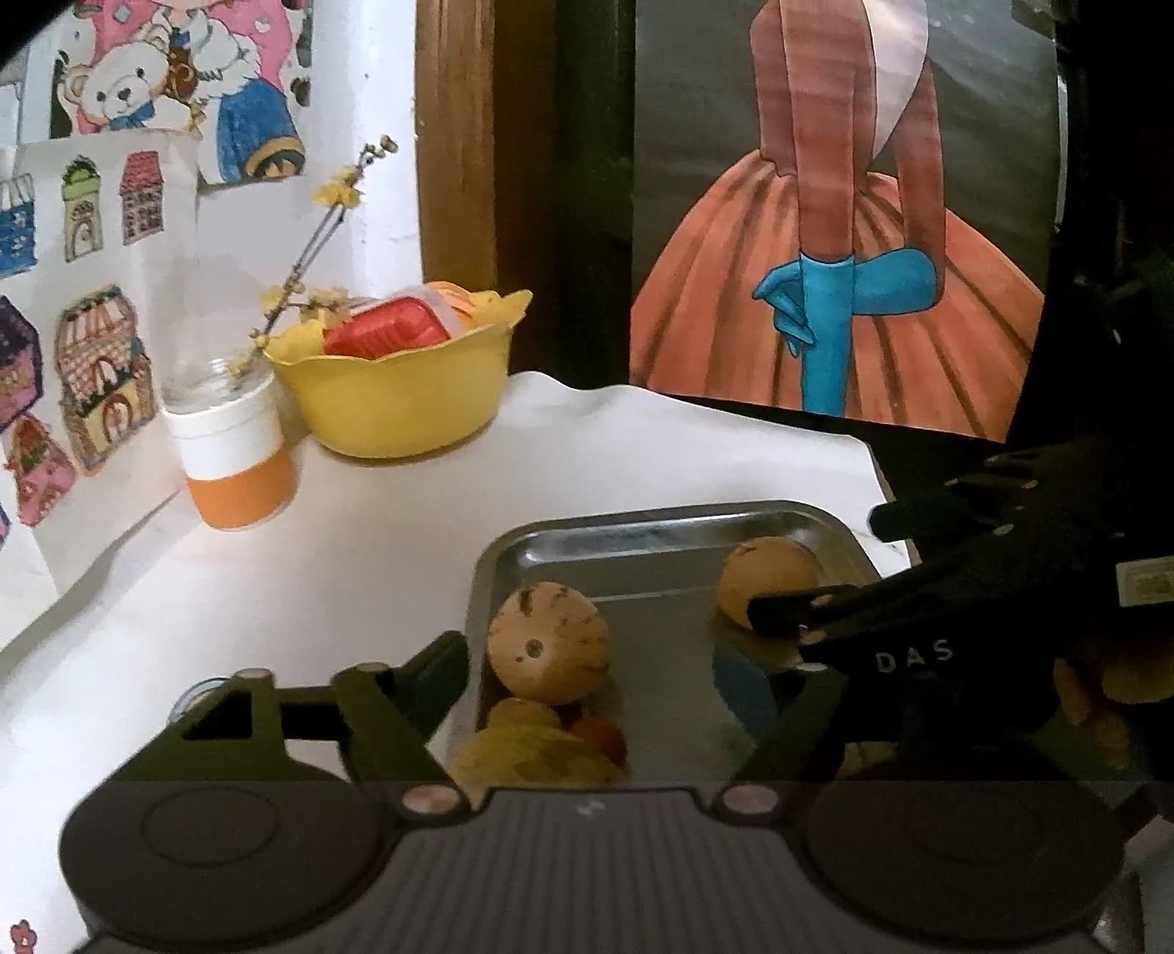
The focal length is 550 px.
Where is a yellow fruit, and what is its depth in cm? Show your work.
Pixel: (548, 637)
Edge pixels: (546, 704), (549, 583)
Span in the image = √((549 - 546)² + (704 - 583)²) = 121 px
Real span ≈ 4.8 cm
Depth = focal length · real span / span in the image = 550 · 4.8 / 121 = 21.8 cm
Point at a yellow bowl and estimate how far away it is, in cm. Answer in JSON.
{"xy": [405, 402], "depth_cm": 34.5}
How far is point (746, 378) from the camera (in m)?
0.704
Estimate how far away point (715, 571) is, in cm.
28.6
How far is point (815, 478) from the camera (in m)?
0.384
